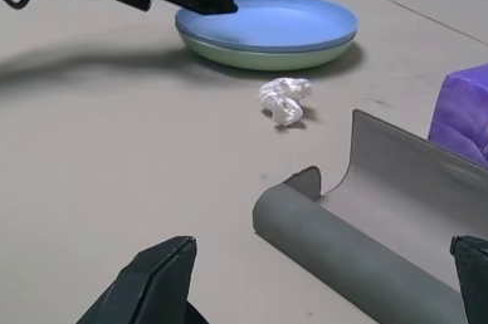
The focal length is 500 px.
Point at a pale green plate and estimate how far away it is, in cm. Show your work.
Pixel: (274, 62)
Edge pixels: (194, 51), (338, 56)
Size in the image = sqrt((338 - 194)**2 + (56 - 51)**2) = 144 px
Real size ~ 13.9 cm
Distance = focal length * real size / size in the image = 500 * 13.9 / 144 = 48.3 cm
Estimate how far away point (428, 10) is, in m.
0.704
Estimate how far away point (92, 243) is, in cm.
26.4
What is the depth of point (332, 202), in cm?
30.8
